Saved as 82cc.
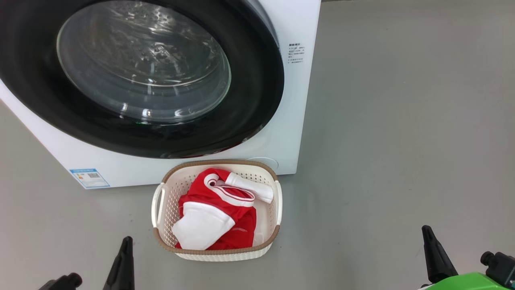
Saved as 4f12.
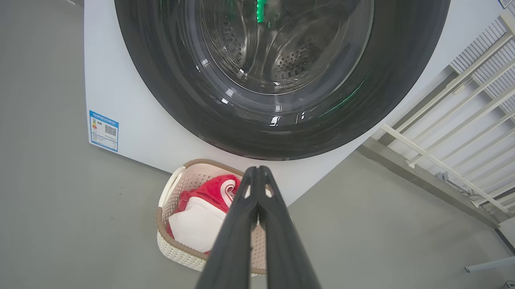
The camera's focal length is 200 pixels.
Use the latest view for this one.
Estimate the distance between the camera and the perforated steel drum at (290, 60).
about 37.4 centimeters

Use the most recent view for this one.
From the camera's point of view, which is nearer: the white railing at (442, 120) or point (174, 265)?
point (174, 265)

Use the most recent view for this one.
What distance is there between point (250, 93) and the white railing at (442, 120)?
about 151.9 centimeters

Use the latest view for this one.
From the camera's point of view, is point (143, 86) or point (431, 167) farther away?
point (431, 167)

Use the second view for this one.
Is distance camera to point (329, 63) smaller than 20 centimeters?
no

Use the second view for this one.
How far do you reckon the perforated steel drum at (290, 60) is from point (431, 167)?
about 172.7 centimeters

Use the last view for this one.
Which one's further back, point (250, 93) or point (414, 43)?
point (250, 93)

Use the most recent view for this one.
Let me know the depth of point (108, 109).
about 43.8 centimeters

